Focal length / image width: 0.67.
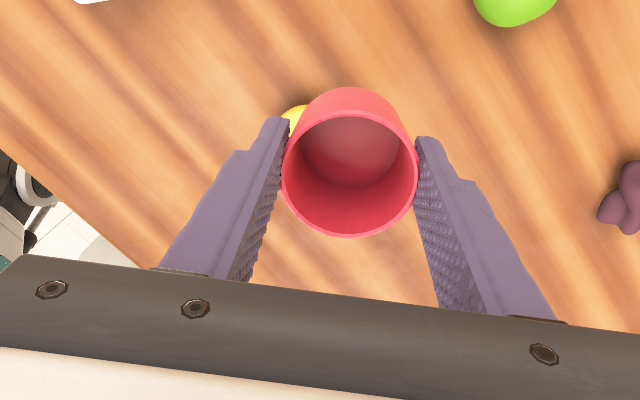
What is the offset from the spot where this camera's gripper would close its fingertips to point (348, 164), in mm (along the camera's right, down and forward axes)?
(1, 5, 23)

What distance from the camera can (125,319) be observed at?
69 millimetres

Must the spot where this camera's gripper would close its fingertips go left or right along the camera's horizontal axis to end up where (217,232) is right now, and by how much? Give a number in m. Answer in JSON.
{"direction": "left", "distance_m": 0.040}

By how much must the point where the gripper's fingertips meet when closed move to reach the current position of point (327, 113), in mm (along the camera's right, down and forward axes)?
(-11, -11, -34)

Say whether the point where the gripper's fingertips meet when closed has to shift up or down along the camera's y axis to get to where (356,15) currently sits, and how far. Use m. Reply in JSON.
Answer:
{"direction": "up", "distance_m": 0.096}

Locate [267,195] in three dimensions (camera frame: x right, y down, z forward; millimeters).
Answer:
(-18, -2, 149)

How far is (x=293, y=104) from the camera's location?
0.312 m

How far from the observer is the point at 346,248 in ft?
1.211

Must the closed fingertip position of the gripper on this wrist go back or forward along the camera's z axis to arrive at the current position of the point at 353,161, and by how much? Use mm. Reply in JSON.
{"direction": "forward", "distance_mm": 22}

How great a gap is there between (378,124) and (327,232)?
6.2 centimetres

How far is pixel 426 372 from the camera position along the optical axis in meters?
0.067

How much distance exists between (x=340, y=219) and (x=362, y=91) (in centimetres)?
6.1

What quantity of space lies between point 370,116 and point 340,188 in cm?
6.9

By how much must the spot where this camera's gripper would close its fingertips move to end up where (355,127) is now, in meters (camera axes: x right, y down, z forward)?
(0.004, -0.013, 0.013)

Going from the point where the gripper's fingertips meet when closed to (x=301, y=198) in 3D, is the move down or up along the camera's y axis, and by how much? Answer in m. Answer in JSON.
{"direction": "down", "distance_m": 0.023}

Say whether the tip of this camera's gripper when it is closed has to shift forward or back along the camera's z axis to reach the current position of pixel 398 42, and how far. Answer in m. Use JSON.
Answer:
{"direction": "forward", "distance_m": 0.081}

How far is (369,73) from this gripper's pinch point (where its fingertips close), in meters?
0.113

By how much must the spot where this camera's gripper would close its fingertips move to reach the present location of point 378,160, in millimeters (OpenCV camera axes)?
(16, 3, 21)

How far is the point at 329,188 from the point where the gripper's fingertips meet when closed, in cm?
3.1

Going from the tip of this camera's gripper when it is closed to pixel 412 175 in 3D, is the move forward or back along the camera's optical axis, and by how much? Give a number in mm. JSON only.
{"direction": "back", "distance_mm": 19}
